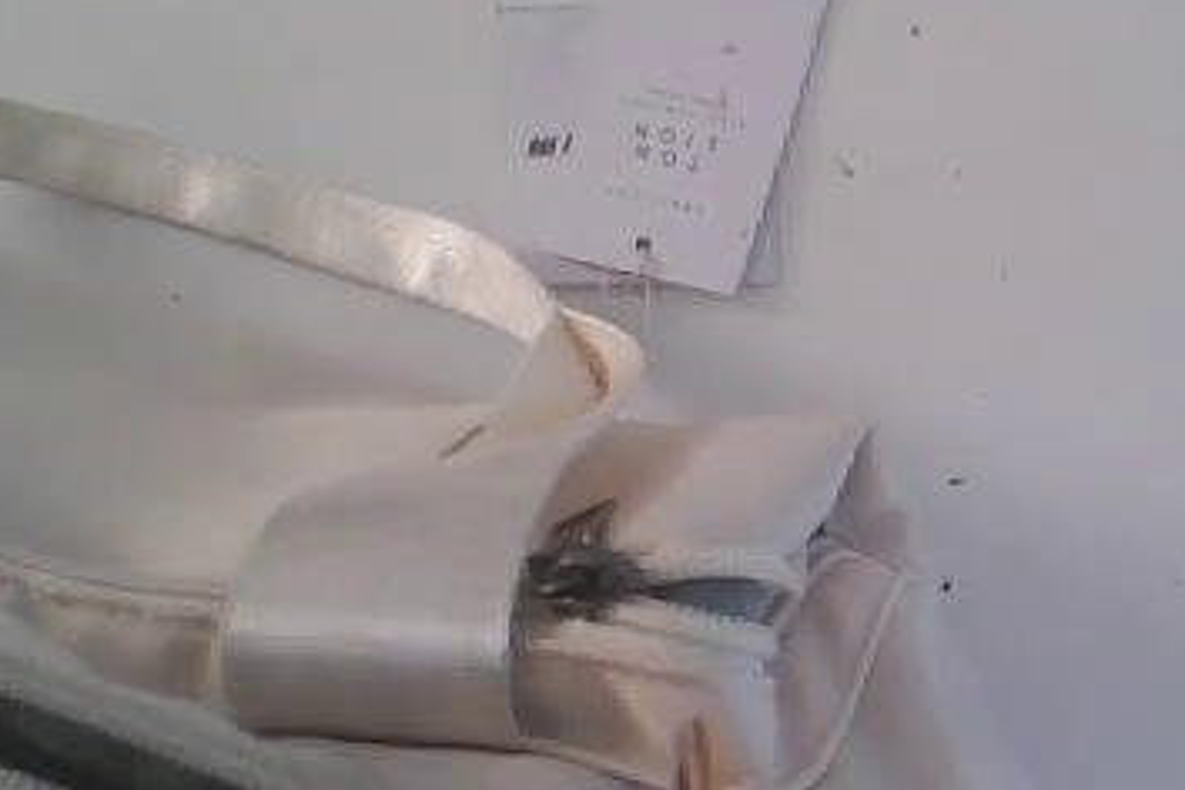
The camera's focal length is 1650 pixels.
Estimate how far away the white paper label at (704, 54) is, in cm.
39.3
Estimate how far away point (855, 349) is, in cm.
35.6
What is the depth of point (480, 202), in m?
0.378
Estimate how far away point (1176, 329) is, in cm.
34.5
